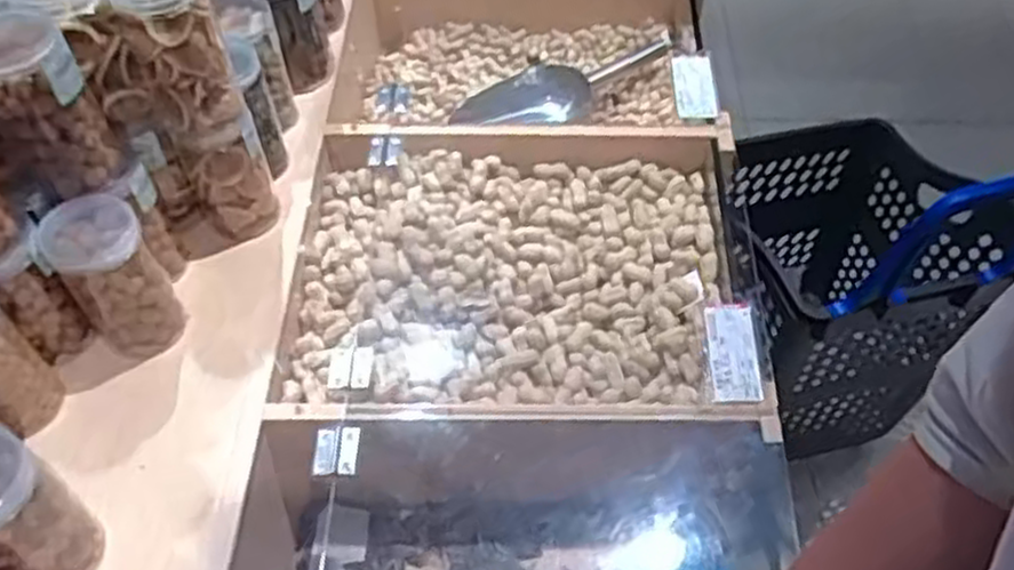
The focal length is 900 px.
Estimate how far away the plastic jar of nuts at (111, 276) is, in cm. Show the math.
Opposite edges: (64, 202), (169, 347)
Actual size ≈ 14.1 cm
Size in pixels = √((169 - 64)² + (347 - 202)²) = 179 px
Depth = focal length × actual size / size in pixels = 900 × 14.1 / 179 = 70.9 cm
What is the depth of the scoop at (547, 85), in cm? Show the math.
Opposite edges: (448, 122), (672, 43)
Actual size ≈ 29.3 cm
Size in pixels = √((672 - 448)² + (122 - 43)²) = 238 px
Depth = focal length × actual size / size in pixels = 900 × 29.3 / 238 = 110.8 cm
